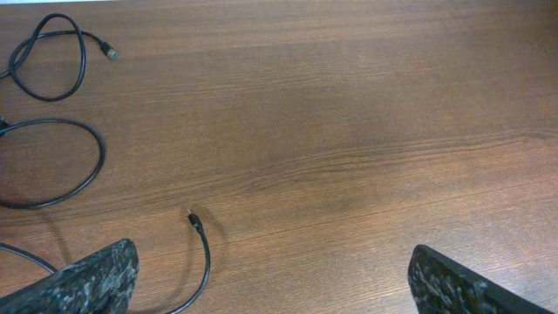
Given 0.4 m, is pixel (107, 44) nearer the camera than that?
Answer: No.
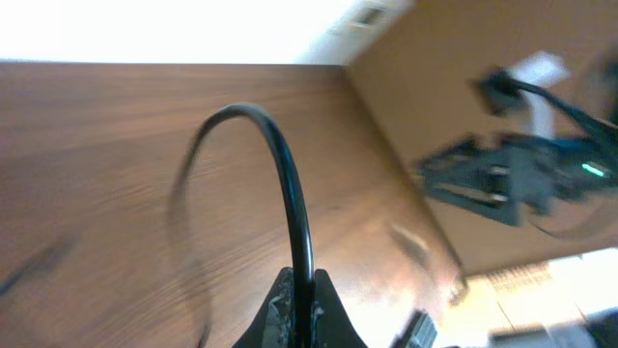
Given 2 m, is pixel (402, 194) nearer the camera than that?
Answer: Yes.
